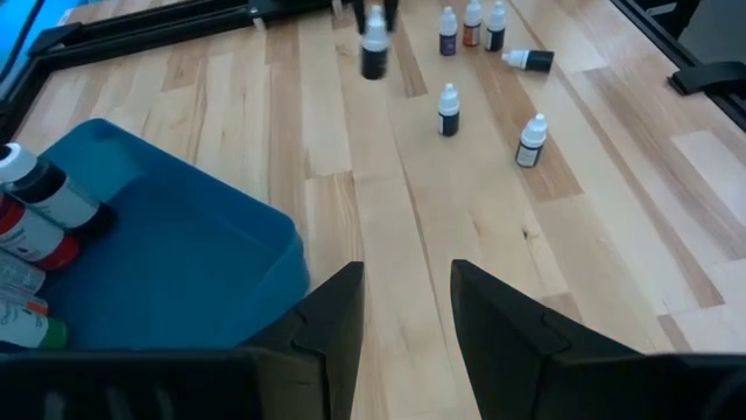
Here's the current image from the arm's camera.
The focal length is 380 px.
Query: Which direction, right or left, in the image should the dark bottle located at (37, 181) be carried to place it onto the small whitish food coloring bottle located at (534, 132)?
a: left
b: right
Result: b
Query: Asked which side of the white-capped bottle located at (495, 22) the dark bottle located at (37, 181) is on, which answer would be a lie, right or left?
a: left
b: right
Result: b
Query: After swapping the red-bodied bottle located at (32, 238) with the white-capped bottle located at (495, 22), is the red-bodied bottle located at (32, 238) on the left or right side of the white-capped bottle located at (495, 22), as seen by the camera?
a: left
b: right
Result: b
